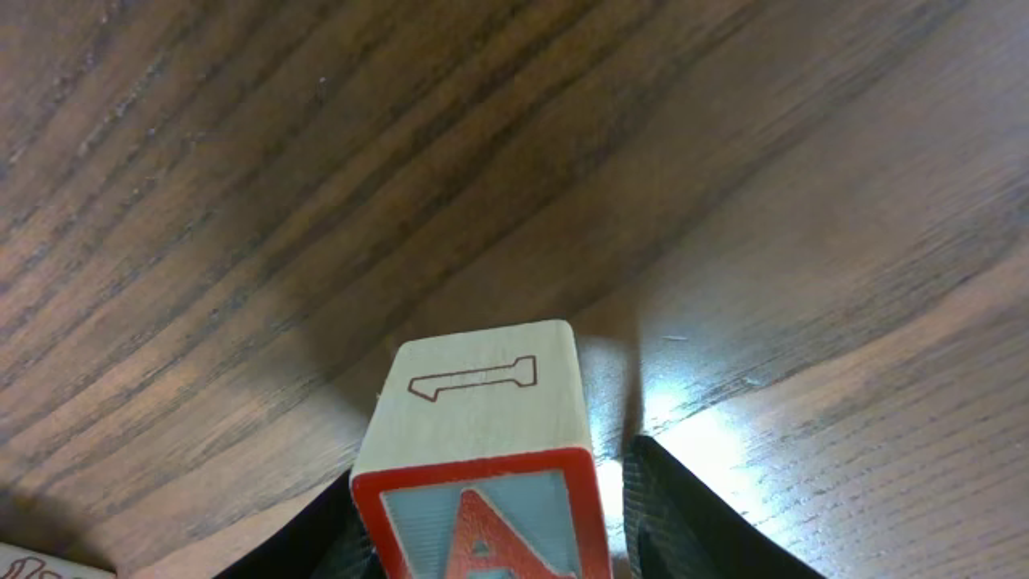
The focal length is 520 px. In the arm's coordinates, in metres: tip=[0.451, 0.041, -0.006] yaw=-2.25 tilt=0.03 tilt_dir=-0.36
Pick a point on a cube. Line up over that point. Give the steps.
Cube: at (473, 476)
Going straight down, the gripper lands at: (509, 457)
Error right in the image ≈ -0.005 m
Error up in the image ≈ 0.023 m (measured parallel to the ground, though from here the point appears below the landing spot)
Image right, in the arm's axes = (cos(yaw), sin(yaw)) = (cos(-2.25), sin(-2.25)) = (-0.628, -0.778)
Image up, in the arm's axes = (-sin(yaw), cos(yaw)) = (0.778, -0.628)
Move = error right × image right + error up × image up = -0.005 × (-0.628, -0.778) + 0.023 × (0.778, -0.628) = (0.021, -0.011) m
New position = tip + move = (0.451, 0.041) + (0.021, -0.011) = (0.472, 0.030) m
Distance to move = √(0.021² + (-0.011)²) = 0.024 m
Lined up before the move (within 0.02 m)? 0.024 ≥ 0.02, so no
